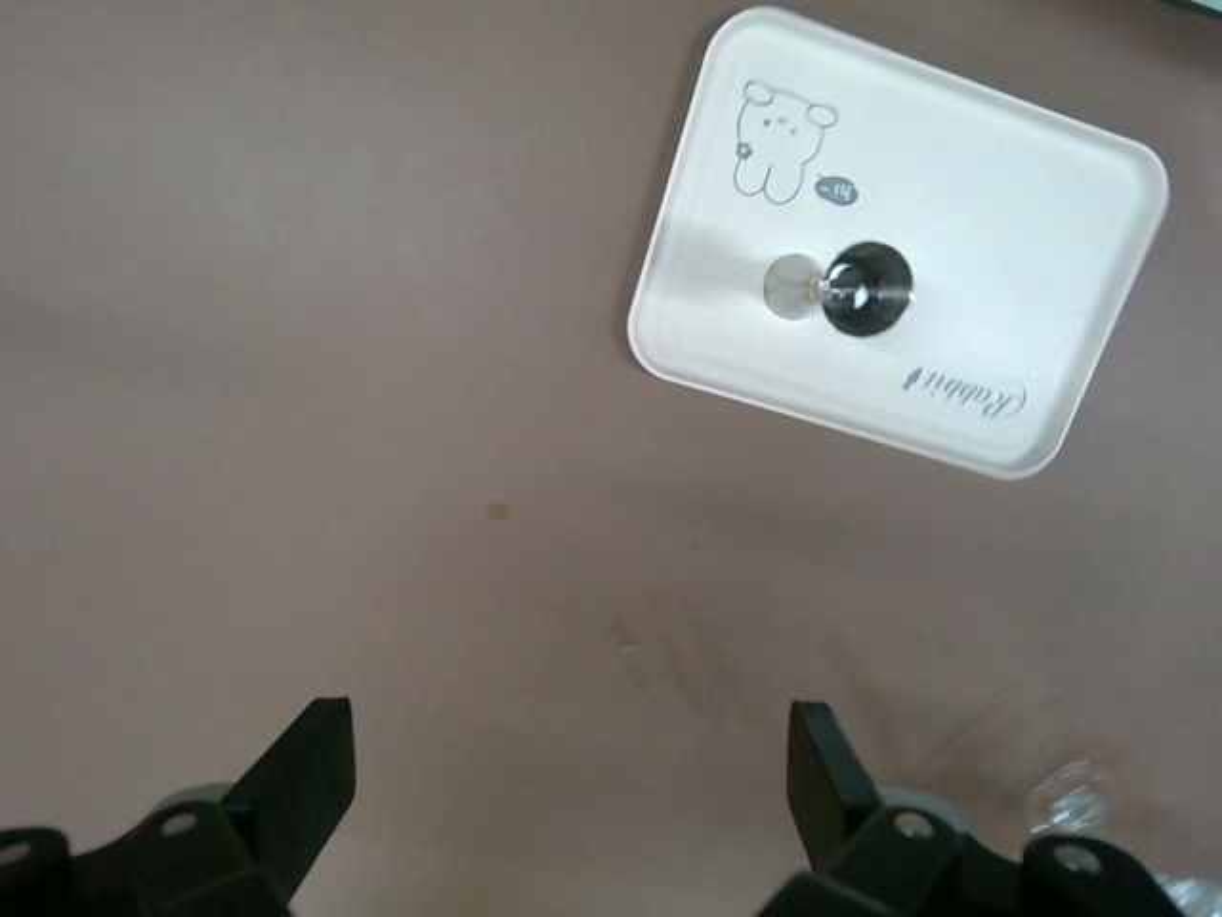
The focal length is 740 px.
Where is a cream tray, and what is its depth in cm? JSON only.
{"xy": [993, 213], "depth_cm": 47.0}
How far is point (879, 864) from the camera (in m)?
0.097
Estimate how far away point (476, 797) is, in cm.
55.2
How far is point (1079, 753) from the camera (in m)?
0.581
